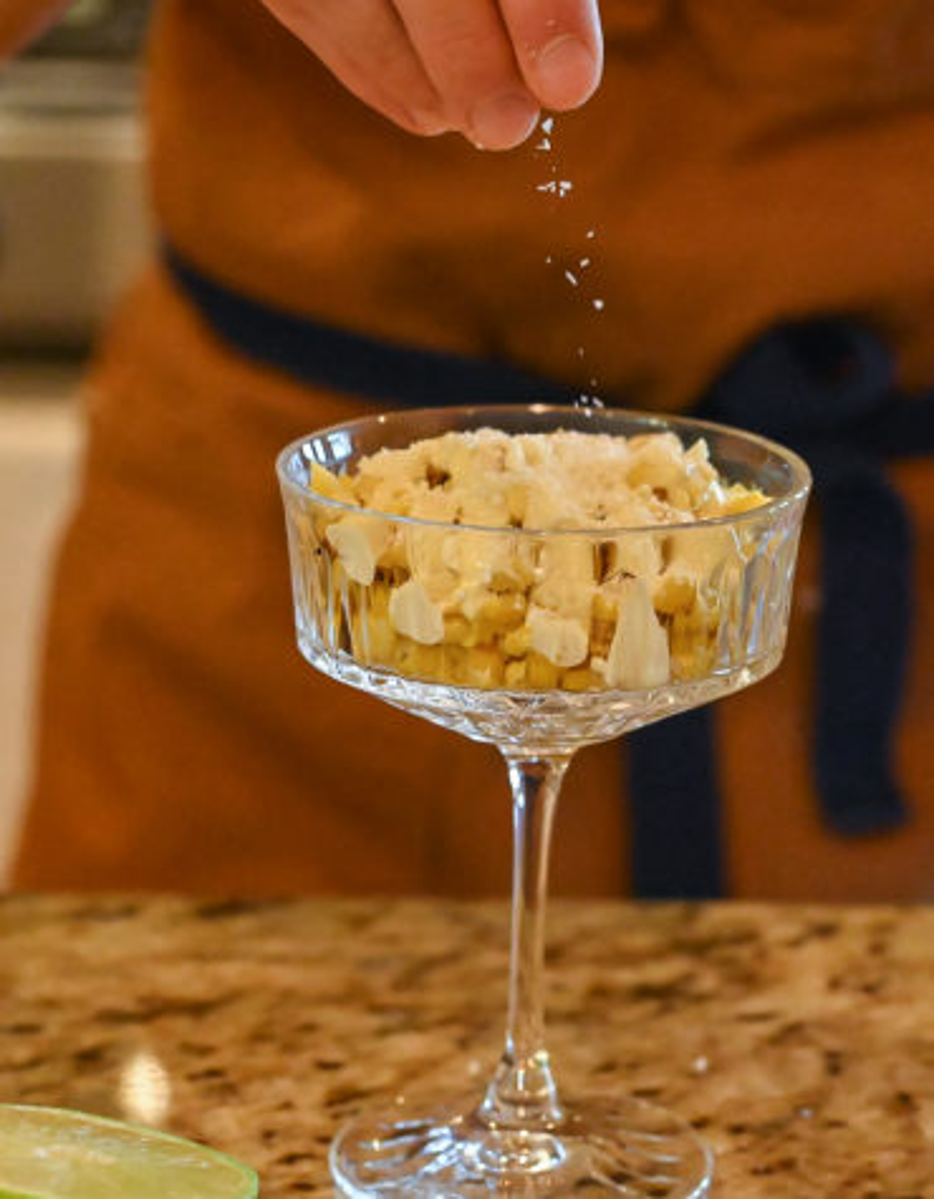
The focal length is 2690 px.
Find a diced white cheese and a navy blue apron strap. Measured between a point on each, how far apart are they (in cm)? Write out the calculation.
Diced white cheese: at (637, 644), depth ≈ 48.5 cm
Navy blue apron strap: at (354, 352), depth ≈ 72.5 cm
Offset in the image plane ≈ 9.6 cm
Depth offset = 72.5 − 48.5 = 24.0 cm
Distance = √(offset in the image plane² + depth offset²) = √(9.6² + 24.0²) = 25.8 cm
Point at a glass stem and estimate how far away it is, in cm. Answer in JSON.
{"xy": [526, 968], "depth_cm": 54.3}
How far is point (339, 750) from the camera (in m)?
0.771
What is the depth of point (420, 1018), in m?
0.594
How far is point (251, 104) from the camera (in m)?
0.732
